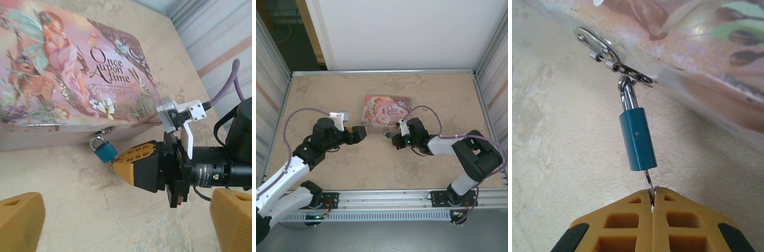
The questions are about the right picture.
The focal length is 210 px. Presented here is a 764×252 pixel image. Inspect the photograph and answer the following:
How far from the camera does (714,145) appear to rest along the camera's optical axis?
0.11 meters

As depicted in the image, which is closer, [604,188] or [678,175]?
[678,175]

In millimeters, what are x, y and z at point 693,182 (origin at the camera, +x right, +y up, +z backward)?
(31, -32, -114)

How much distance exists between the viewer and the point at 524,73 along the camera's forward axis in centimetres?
25.9

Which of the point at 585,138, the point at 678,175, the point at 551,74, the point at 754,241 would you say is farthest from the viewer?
the point at 551,74

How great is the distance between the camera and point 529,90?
0.24 meters

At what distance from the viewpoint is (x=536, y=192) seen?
0.616 feet

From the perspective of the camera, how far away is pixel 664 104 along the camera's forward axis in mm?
138

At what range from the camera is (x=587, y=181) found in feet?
0.52

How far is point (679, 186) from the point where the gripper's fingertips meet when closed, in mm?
30

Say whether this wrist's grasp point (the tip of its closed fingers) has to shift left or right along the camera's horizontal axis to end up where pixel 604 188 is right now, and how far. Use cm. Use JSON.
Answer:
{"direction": "left", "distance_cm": 3.1}

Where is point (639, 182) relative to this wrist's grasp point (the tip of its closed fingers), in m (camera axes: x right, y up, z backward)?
(-0.006, -0.003, -0.039)

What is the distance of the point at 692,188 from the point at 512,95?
0.24 metres

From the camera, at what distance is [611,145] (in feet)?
0.51

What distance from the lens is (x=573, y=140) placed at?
178 millimetres

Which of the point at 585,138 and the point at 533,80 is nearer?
the point at 585,138

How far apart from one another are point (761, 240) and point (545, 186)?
164 millimetres

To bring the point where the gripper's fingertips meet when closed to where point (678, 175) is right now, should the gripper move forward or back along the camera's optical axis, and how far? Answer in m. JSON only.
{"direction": "forward", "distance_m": 0.027}

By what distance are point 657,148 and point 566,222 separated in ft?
0.30

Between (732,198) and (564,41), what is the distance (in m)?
0.22

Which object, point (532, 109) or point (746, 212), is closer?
point (746, 212)

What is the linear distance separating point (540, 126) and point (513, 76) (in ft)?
0.35

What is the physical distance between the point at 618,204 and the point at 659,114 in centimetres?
7.4

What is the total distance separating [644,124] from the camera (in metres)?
0.08

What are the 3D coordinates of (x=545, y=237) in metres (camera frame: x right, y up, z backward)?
(-0.072, -0.087, -0.167)

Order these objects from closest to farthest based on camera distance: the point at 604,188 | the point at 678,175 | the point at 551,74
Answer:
the point at 678,175 → the point at 604,188 → the point at 551,74

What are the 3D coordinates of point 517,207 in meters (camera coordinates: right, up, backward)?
(-0.110, -0.075, -0.196)
